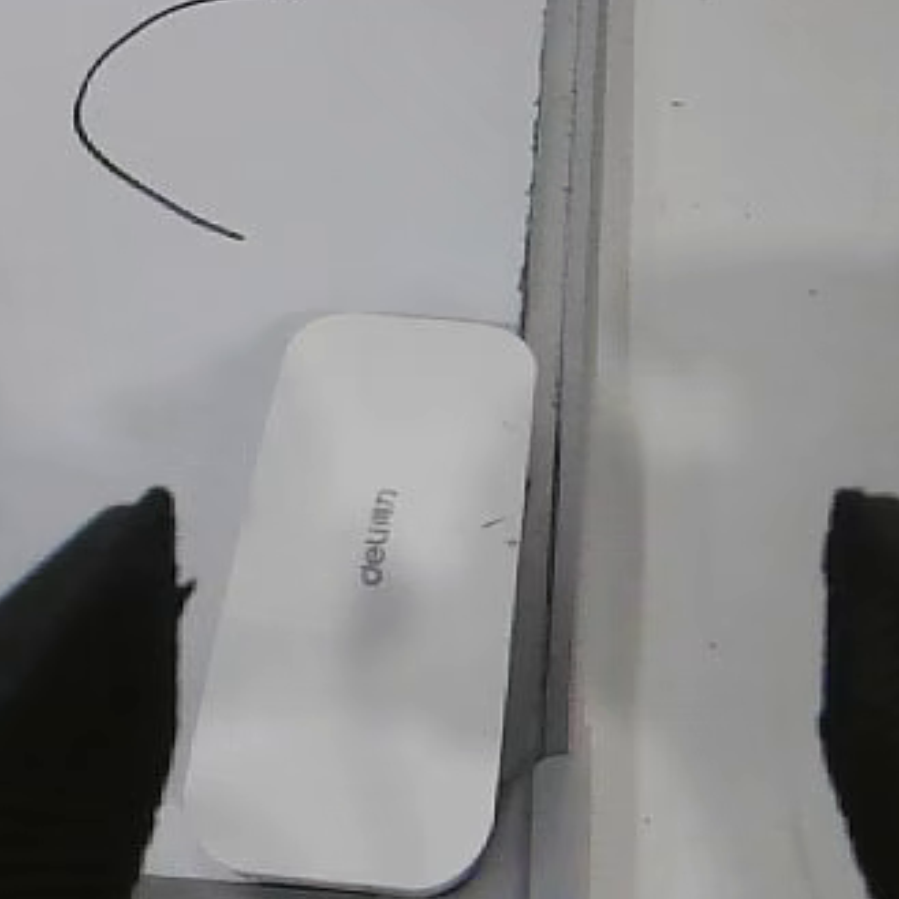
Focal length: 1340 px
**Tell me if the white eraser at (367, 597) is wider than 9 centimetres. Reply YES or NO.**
NO.

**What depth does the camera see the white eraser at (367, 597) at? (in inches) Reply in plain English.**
From the viewpoint of this photo, the white eraser at (367, 597) is 11.5 inches away.

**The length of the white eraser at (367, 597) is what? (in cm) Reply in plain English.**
Taking its longest dimension, the white eraser at (367, 597) measures about 13.7 centimetres.

